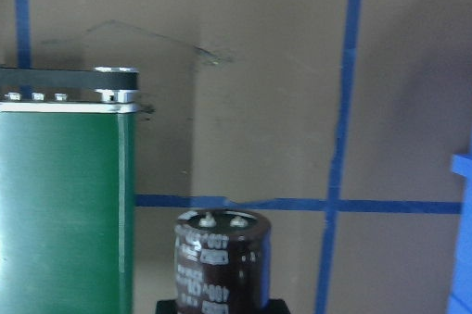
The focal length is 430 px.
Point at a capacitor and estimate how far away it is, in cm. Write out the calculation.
Pixel: (221, 244)
Opposite edges: (176, 299), (268, 299)
Span in the image = 268 - 176 = 92 px
Real span ~ 2.9 cm
Depth = focal length * real span / span in the image = 430 * 2.9 / 92 = 13.6 cm
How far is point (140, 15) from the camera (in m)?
0.309
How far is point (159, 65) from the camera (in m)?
0.317
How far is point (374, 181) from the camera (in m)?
0.333
